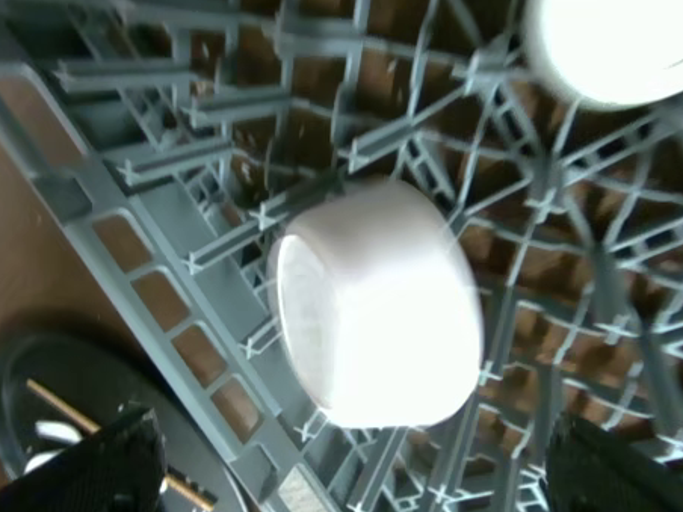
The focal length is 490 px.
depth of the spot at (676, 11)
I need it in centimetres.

Roughly 12.6 centimetres.

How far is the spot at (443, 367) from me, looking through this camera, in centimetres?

It's 19.3 centimetres away.

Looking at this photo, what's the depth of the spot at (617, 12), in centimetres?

Looks like 13.1 centimetres.

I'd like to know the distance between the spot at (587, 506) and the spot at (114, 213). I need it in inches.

10.5 inches or so.

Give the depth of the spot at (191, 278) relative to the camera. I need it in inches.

I'd say 11.8 inches.

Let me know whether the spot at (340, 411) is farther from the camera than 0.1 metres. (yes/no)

yes

